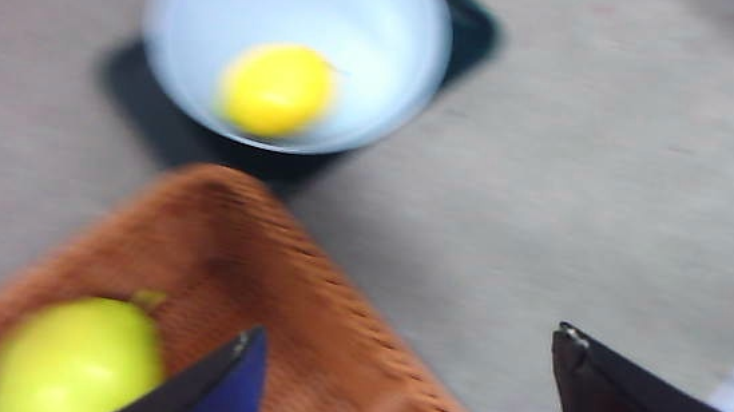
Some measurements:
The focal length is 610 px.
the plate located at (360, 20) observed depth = 479mm.
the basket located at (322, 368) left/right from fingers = Left: 53mm.
